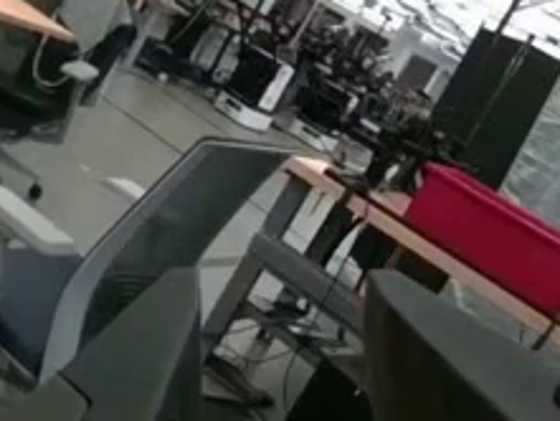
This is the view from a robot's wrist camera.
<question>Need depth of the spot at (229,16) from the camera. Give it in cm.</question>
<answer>526.9</answer>
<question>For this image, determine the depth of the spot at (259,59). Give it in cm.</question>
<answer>528.4</answer>
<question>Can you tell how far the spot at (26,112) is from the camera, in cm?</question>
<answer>307.7</answer>
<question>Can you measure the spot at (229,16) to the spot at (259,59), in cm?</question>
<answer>34.7</answer>
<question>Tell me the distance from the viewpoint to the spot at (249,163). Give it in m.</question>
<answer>1.650</answer>
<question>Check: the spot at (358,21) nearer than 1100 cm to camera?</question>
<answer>yes</answer>
